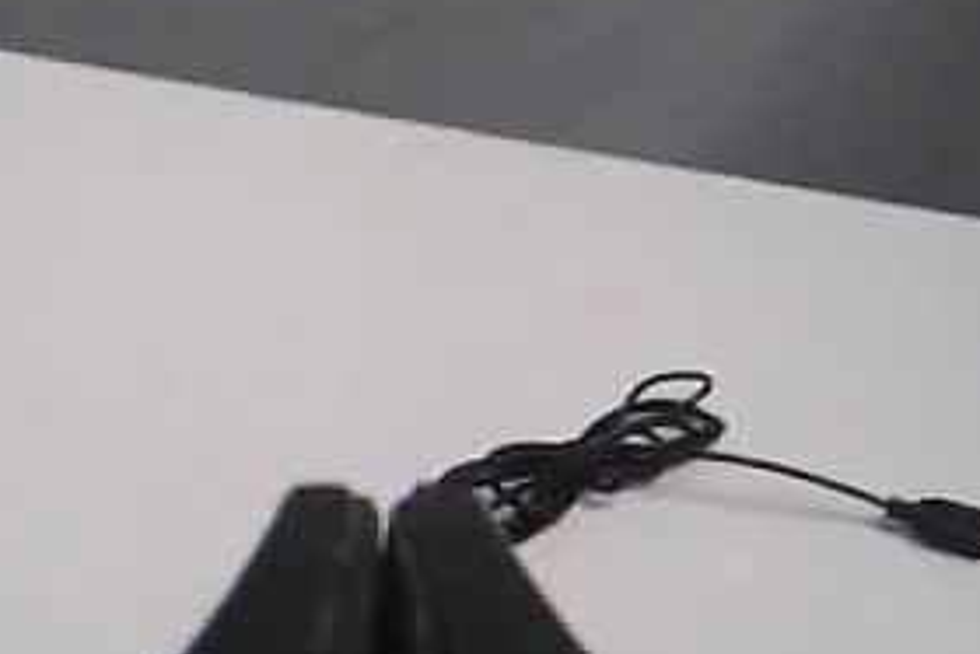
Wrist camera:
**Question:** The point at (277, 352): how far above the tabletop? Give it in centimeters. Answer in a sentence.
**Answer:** Measured up from the tabletop, the point at (277, 352) is at 0.0 cm.

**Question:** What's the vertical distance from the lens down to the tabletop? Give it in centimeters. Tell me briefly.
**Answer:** The camera is 31.5 cm above the tabletop.

